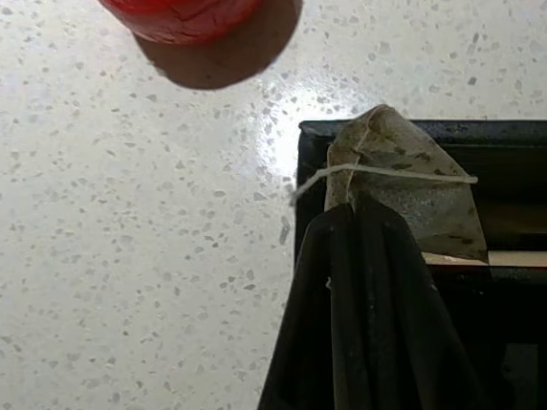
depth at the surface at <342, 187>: 0.141 m
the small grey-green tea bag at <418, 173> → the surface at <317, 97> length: 0.117 m
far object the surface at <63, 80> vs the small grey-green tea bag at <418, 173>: The surface at <63, 80>
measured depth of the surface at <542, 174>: 0.170 m
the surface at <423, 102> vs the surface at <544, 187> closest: The surface at <544, 187>
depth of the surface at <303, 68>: 0.260 m
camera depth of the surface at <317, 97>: 0.258 m
